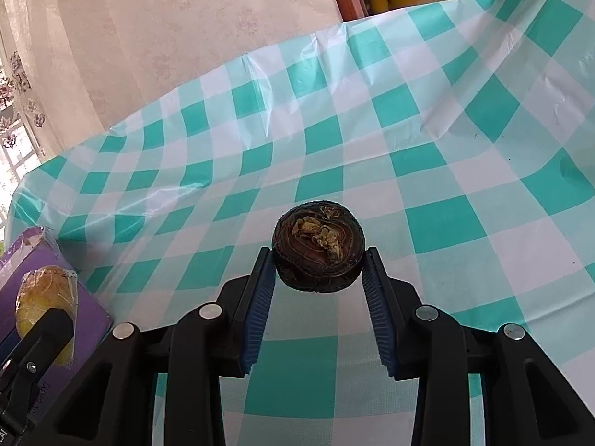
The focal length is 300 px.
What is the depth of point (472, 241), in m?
0.196
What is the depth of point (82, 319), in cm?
20.5
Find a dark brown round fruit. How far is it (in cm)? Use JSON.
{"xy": [317, 243], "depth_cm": 11.3}
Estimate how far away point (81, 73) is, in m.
0.689
